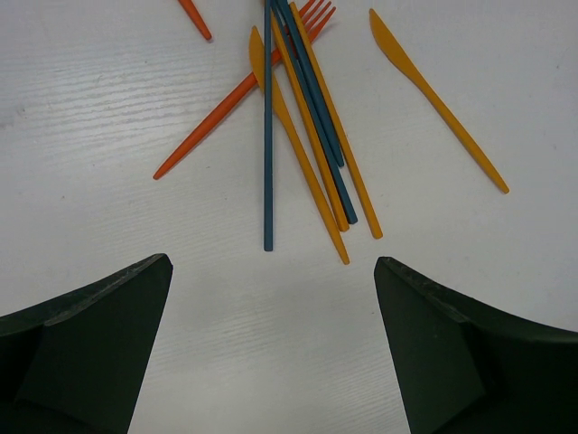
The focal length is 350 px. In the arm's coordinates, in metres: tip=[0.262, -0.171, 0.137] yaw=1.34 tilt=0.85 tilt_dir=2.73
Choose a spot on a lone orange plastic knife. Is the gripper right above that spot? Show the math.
Lone orange plastic knife: at (438, 100)
Where the gripper would land: (245, 236)
Gap right in the image ~ 0.154 m
Gap up in the image ~ 0.109 m
Image right, in the arm's axes = (cos(yaw), sin(yaw)) = (cos(1.34), sin(1.34)) = (0.229, 0.973)
Image up, in the arm's axes = (-sin(yaw), cos(yaw)) = (-0.973, 0.229)
Move = gap right * image right + gap up * image up = 0.154 * (0.229, 0.973) + 0.109 * (-0.973, 0.229) = (-0.071, 0.175) m
Goal = tip + move = (0.262, -0.171) + (-0.071, 0.175) = (0.191, 0.004) m
Length of the move = sqrt((-0.071)**2 + 0.175**2) = 0.189 m
Lined up (within 0.02 m)? 0.189 >= 0.02, so no
